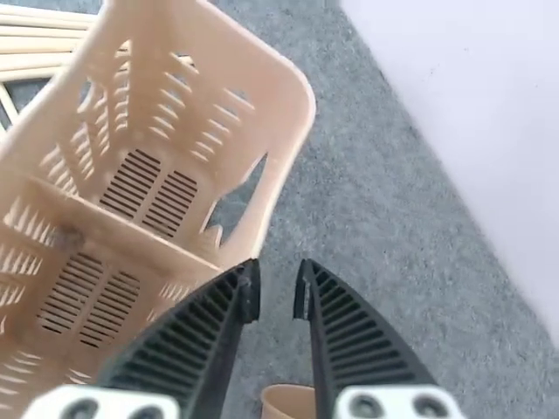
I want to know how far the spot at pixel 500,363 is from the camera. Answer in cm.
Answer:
approx. 36.0 cm
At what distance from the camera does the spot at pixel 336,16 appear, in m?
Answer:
approx. 0.351 m
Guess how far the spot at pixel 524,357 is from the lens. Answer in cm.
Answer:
approx. 37.2 cm
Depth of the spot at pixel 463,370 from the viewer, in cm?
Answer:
approx. 34.3 cm
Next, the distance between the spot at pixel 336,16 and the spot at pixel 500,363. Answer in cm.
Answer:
approx. 34.7 cm
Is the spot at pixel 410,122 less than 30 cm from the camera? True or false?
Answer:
false
